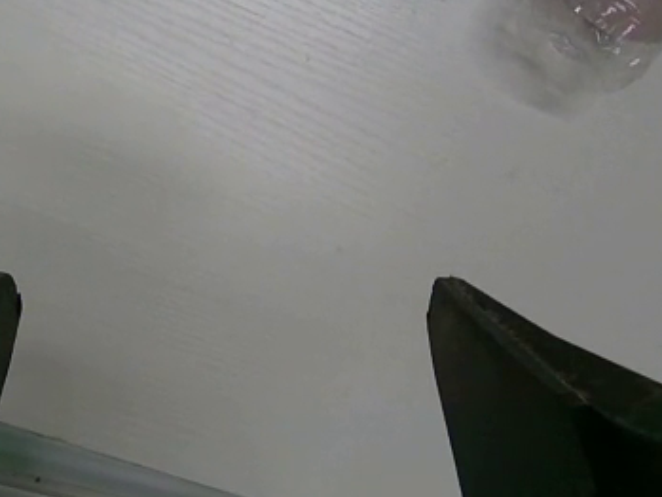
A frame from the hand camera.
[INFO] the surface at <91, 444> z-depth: 34.8 centimetres.
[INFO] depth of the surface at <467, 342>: 12.8 centimetres.
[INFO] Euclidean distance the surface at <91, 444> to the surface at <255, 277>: 11.1 centimetres.
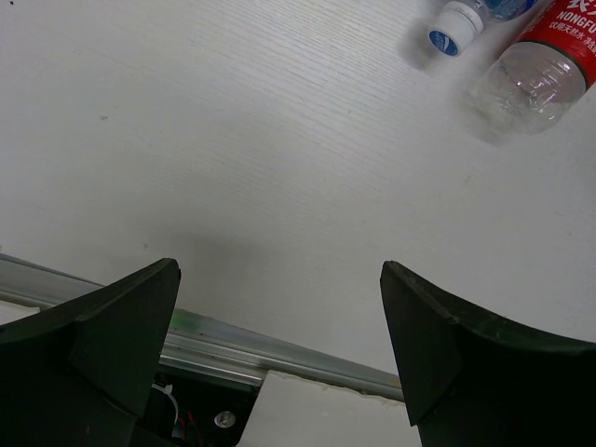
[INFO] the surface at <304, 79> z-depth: 28.0 centimetres.
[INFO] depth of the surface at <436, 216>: 32.5 centimetres.
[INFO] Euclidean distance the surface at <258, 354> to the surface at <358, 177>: 18.9 centimetres.
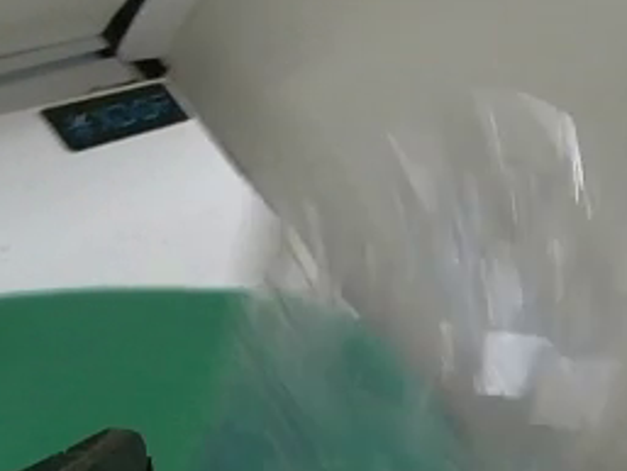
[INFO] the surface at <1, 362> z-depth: 25.7 centimetres.
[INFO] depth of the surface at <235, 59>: 73.4 centimetres.
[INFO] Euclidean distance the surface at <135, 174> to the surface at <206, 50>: 15.0 centimetres.
